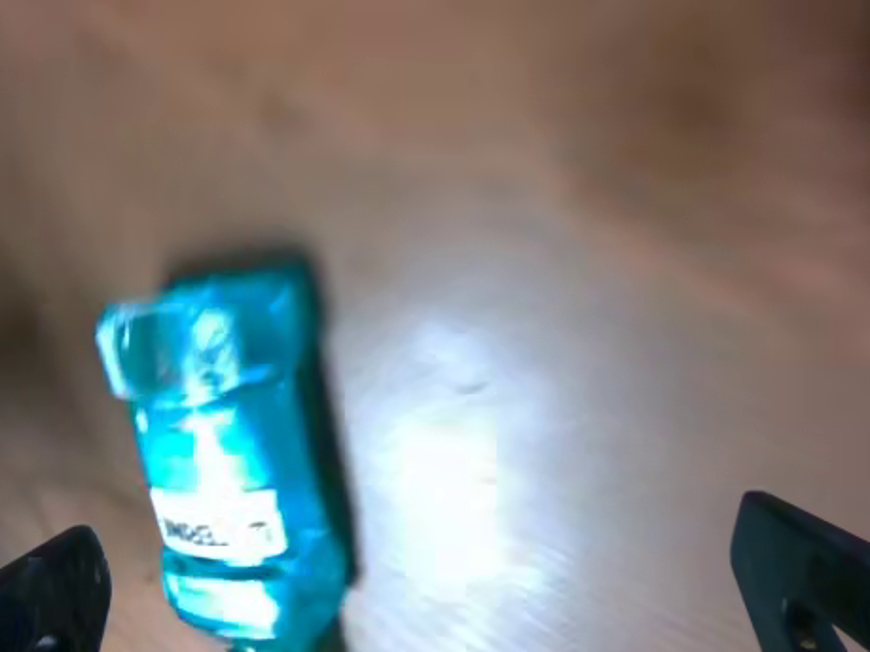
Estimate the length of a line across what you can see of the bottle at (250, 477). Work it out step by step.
True size ≈ 7.3 cm
Endpoints: (153, 502), (338, 455)
Size in the image = √((338 - 153)² + (502 - 455)²) = 191 px
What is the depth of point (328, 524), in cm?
22.9
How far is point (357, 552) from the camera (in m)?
0.237
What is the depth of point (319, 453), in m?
0.233
